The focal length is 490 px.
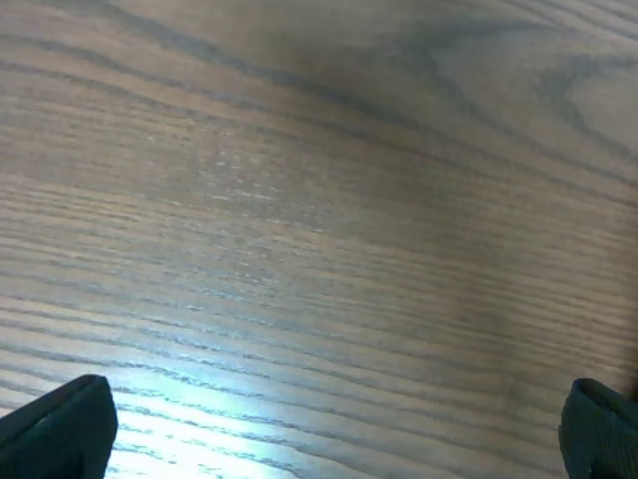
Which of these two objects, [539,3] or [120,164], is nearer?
[120,164]

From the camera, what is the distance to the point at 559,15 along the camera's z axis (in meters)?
0.283

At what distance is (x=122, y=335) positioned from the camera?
0.260 m

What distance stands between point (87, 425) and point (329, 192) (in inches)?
7.73

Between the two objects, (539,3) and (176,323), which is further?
(539,3)

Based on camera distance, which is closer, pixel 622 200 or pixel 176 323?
pixel 176 323

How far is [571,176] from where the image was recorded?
282mm

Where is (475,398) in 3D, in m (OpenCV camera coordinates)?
(0.088, 0.090, 0.274)

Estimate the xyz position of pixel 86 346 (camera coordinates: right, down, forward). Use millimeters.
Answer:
(-121, 56, 258)

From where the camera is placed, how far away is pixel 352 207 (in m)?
0.271

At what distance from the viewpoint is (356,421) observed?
0.268m

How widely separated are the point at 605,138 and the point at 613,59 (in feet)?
0.162

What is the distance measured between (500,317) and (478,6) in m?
0.181

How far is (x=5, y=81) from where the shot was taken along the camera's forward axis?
257 mm

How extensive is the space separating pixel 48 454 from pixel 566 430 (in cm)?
9.2

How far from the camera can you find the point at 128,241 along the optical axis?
0.261m

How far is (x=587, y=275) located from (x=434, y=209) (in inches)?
3.95

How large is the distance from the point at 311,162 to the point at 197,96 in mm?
71

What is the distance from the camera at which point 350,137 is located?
27.1 centimetres

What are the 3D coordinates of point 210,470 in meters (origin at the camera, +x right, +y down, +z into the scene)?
(-0.057, 0.123, 0.262)

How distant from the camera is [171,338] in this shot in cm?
26.1
